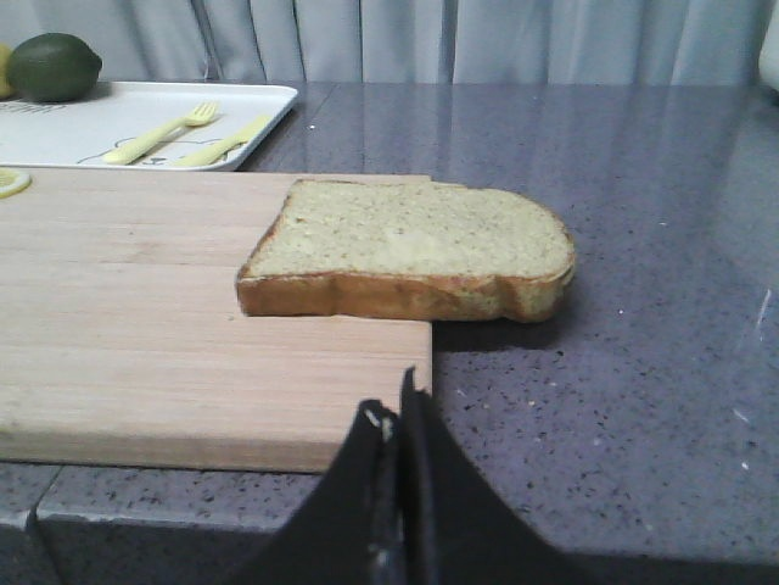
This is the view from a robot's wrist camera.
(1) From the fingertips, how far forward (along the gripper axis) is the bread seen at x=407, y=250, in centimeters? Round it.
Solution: 15 cm
